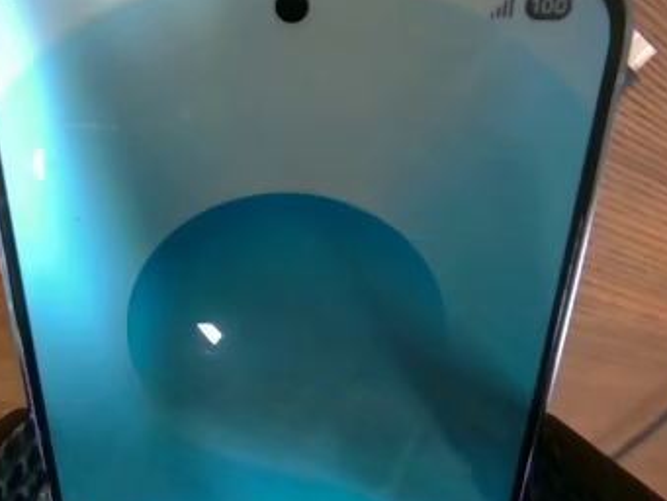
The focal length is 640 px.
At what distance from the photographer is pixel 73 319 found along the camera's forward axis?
7.9 cm

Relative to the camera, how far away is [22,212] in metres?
0.07

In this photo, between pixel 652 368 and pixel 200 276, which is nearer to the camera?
pixel 200 276

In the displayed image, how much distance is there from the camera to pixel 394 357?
0.08m

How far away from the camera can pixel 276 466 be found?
8.9 centimetres

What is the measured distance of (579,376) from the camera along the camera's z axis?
26.1 cm

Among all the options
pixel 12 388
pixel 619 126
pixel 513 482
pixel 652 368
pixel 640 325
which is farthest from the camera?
pixel 652 368

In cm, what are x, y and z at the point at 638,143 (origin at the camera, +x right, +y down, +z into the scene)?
(8.7, -3.1, 18.7)

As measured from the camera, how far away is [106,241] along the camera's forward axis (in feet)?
0.24

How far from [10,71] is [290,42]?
0.03 metres

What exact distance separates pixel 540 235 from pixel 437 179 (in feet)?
0.05

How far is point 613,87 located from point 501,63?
1.3cm

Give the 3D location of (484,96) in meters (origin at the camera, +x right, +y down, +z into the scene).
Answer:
(0.016, -0.016, 0.068)

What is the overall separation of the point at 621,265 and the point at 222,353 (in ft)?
0.59

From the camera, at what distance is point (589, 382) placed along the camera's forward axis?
26.8 cm

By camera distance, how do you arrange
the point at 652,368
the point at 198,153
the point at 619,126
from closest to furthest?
the point at 198,153
the point at 619,126
the point at 652,368

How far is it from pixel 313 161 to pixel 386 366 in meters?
0.03

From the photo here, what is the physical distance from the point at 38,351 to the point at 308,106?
0.157 ft

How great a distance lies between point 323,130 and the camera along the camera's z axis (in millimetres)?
69

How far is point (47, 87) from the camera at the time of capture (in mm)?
66

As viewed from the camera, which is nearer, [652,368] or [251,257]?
[251,257]

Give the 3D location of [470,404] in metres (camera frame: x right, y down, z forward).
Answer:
(0.018, 0.020, 0.087)
